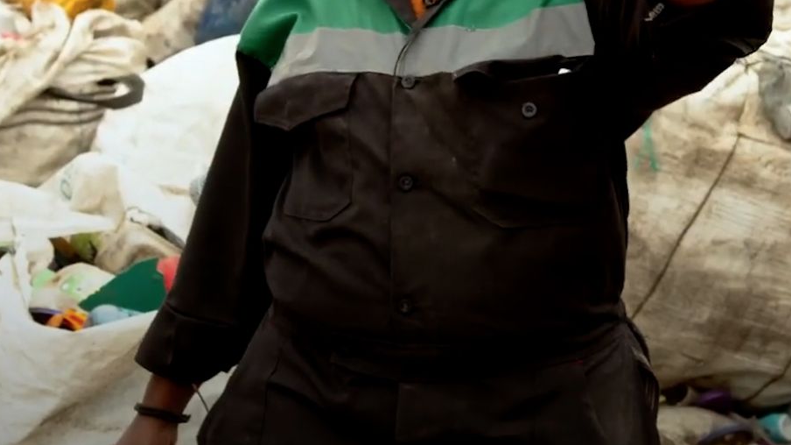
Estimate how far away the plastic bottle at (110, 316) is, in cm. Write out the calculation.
Endpoints: (88, 322), (138, 311)
Physical size ≈ 8.5 cm
Size in the image = √((138 − 88)² + (322 − 311)²) = 51 px
Focal length ≈ 1320 px
Depth = focal length × physical size ÷ size in the image = 1320 × 8.5 ÷ 51 = 220.0 cm
